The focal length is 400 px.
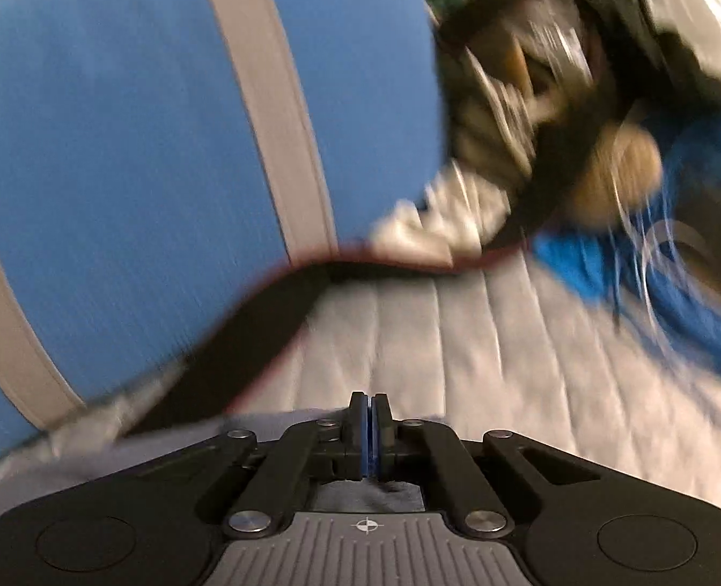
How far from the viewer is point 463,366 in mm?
249

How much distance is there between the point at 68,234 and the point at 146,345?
0.092 metres

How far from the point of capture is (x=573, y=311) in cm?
29.0

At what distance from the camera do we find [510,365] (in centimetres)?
25.2

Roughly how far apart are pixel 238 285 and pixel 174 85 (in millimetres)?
144

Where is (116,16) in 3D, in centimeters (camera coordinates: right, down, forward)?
(-15.4, -17.6, 17.2)

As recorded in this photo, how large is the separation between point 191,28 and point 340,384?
0.249m

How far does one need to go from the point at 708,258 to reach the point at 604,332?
7.85 inches

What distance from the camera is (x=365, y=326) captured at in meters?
0.265

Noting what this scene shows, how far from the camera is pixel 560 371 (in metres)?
0.247

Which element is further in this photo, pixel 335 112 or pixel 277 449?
pixel 335 112

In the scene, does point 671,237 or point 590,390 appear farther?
point 671,237

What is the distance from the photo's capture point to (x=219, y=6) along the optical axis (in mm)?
210

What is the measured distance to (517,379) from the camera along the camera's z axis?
9.58 inches

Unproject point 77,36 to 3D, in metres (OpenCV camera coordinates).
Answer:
(-0.173, -0.159, 0.160)

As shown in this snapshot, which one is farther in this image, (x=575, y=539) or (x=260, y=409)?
(x=260, y=409)

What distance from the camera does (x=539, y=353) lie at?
0.259 m

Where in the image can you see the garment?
(182, 441)
